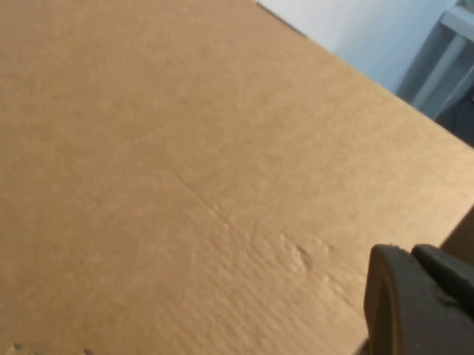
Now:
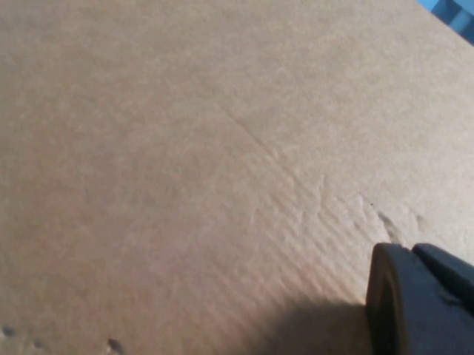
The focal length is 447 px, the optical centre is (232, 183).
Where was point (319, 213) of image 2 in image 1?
[247, 250]
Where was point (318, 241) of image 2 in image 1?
[244, 271]
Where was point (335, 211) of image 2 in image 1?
[260, 248]
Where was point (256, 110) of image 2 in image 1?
[202, 175]
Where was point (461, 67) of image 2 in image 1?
[384, 119]
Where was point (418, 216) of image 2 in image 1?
[329, 246]
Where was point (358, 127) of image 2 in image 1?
[285, 180]
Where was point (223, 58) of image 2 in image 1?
[177, 136]
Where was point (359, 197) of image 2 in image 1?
[281, 234]
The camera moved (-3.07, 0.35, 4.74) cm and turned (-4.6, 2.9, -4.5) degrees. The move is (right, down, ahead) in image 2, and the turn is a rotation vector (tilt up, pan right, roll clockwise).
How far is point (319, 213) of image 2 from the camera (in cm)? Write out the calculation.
Same point in image 1: (247, 250)
Lens distortion: small
Corrected for the turn = (247, 250) rotated by (4.6, -2.9, 4.5) degrees = (220, 214)
Parallax in x = 220 − 319 = -99 px
Pixels from centre = 220 − 232 = -12 px
Depth = (focal length × move right − pixels from centre × move ahead) / parallax = (447 × (-3.07) − (-12) × 4.74) / (-99) = (-1372.29 − (-56.88)) / (-99) = -1315.41 / (-99) = 13.3 cm
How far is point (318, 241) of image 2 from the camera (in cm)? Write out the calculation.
Same point in image 1: (244, 271)
Lens distortion: small
Corrected for the turn = (244, 271) rotated by (4.6, -2.9, 4.5) degrees = (216, 234)
Parallax in x = 216 − 318 = -102 px
Pixels from centre = 216 − 232 = -16 px
Depth = (focal length × move right − pixels from centre × move ahead) / parallax = (447 × (-3.07) − (-16) × 4.74) / (-102) = (-1372.29 − (-75.84)) / (-102) = -1296.45 / (-102) = 12.7 cm
